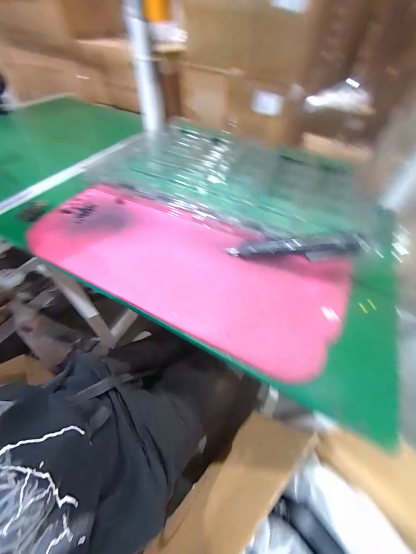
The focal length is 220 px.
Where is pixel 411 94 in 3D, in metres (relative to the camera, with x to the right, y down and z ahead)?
(1.508, -1.355, 1.641)

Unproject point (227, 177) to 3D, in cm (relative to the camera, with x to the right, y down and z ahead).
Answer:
(5.2, -25.9, 57.7)

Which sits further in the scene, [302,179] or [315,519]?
[302,179]

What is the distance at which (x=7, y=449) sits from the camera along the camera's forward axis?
0.244 meters

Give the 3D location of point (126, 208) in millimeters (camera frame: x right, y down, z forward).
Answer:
(-191, -161, 522)

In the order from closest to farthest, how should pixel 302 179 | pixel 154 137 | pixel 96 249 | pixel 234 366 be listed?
1. pixel 234 366
2. pixel 96 249
3. pixel 302 179
4. pixel 154 137

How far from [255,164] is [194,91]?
2.484ft

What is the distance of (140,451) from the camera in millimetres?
384

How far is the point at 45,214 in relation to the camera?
1.628 feet

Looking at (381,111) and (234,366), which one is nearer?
(234,366)

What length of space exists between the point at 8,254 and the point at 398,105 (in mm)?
2870

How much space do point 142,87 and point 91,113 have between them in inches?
15.25

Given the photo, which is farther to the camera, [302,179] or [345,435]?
[302,179]

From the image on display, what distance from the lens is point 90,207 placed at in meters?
0.512

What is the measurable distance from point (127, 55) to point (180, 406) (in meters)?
1.587

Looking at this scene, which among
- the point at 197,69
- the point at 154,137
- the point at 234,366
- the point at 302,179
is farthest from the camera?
the point at 197,69

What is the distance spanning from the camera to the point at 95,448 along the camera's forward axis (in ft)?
1.089

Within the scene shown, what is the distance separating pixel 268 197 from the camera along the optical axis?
525 mm

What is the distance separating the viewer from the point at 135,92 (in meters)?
1.232

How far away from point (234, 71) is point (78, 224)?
1.037 metres

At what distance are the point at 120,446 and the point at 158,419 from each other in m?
0.077

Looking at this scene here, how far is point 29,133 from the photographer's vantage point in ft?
2.777

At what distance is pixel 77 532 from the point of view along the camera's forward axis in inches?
9.55
